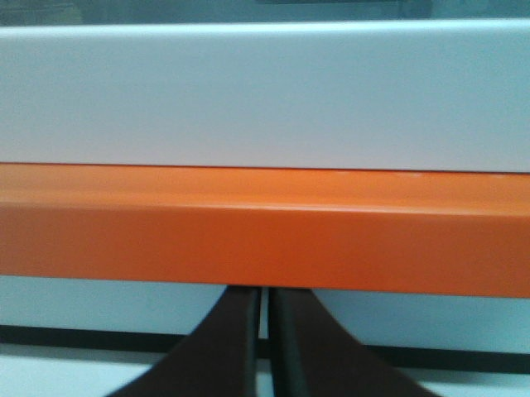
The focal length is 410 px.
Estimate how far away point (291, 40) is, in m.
0.095
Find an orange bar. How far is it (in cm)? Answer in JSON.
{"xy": [265, 241], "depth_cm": 9.0}
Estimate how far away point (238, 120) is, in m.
0.103
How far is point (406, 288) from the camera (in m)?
0.091
